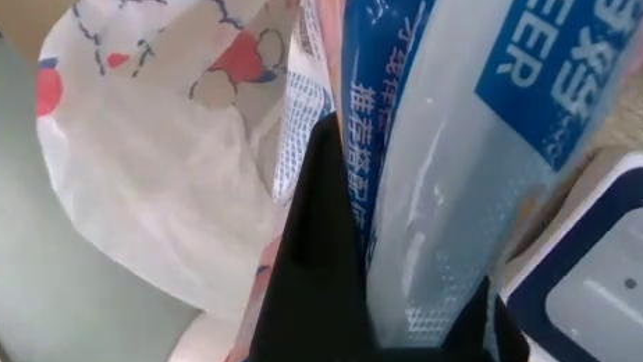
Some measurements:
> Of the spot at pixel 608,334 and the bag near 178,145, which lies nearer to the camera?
Going with the spot at pixel 608,334.
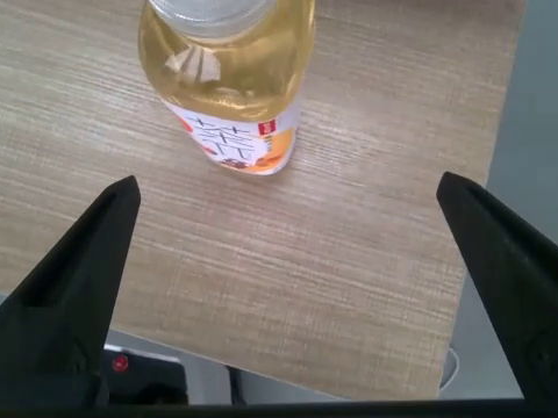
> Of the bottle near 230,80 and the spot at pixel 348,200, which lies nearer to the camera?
Going with the bottle near 230,80.
